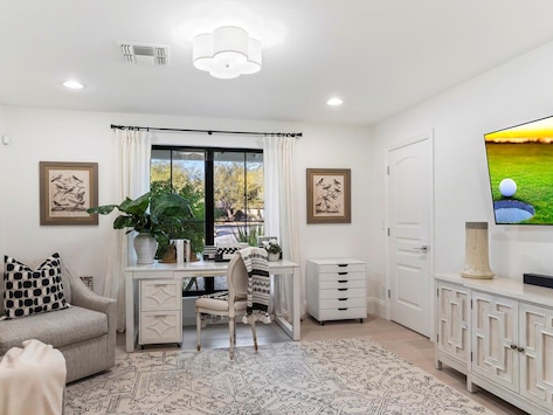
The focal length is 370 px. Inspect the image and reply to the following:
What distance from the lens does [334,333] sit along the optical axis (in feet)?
13.5

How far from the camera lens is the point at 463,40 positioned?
271cm

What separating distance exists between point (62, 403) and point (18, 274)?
130 centimetres

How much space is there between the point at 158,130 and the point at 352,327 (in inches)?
130

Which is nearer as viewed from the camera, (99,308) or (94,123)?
(99,308)

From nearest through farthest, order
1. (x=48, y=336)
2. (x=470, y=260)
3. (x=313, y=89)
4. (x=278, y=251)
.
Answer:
1. (x=48, y=336)
2. (x=470, y=260)
3. (x=313, y=89)
4. (x=278, y=251)

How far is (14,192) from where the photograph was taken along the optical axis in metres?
3.90

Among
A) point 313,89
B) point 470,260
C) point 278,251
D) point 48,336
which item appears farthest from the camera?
point 278,251

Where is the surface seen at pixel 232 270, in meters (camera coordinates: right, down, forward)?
(-0.43, 0.60, 3.46)

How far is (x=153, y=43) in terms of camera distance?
2604mm

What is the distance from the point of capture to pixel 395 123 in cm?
463

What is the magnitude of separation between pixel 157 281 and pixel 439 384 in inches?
102

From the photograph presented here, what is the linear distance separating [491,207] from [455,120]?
935 millimetres

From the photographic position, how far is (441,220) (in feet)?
12.5

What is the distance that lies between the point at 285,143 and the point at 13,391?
3.72 meters

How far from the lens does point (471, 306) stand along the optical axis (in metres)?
2.80

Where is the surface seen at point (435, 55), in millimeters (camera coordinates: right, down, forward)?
(1215, -1169, 2953)

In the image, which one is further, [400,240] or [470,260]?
[400,240]

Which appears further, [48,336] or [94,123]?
[94,123]

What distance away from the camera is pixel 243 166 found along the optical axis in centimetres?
482

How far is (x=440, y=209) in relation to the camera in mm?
3835

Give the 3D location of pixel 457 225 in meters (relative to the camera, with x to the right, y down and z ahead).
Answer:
(1.71, 0.17, 3.61)

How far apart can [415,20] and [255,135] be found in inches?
101
